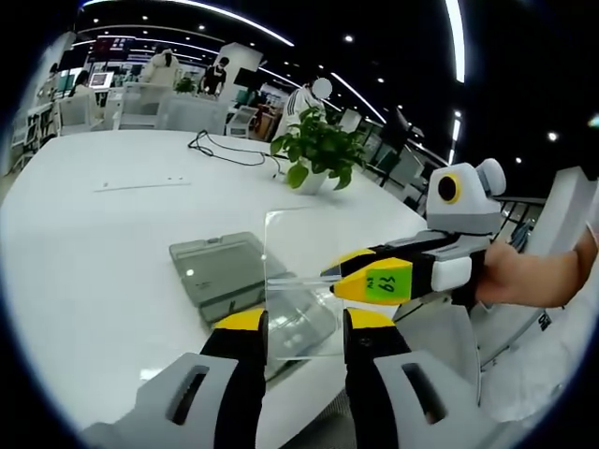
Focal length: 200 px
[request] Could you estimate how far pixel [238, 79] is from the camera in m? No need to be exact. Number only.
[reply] 2.8
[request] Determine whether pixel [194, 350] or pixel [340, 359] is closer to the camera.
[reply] pixel [194, 350]
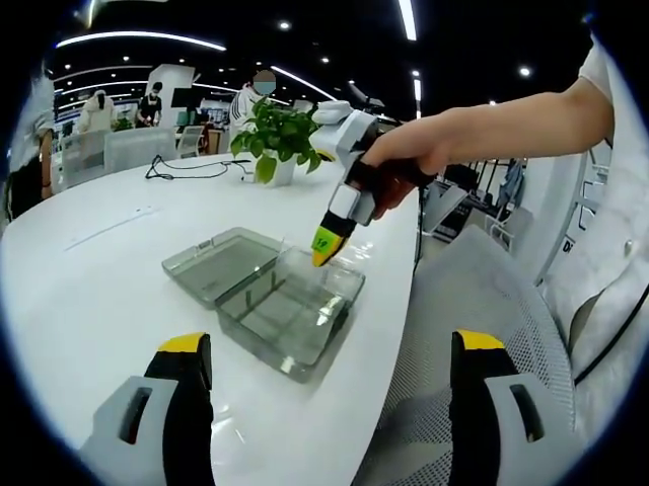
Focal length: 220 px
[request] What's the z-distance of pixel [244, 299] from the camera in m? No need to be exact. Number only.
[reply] 0.2
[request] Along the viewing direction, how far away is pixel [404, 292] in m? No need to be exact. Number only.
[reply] 0.3
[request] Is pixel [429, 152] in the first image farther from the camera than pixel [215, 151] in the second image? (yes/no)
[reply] Yes.
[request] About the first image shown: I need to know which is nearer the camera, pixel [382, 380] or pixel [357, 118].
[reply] pixel [382, 380]
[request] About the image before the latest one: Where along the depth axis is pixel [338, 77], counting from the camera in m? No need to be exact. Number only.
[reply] 4.1
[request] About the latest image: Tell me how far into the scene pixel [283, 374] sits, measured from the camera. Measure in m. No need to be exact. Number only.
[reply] 0.2
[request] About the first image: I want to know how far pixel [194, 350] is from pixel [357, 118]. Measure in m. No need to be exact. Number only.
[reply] 6.1
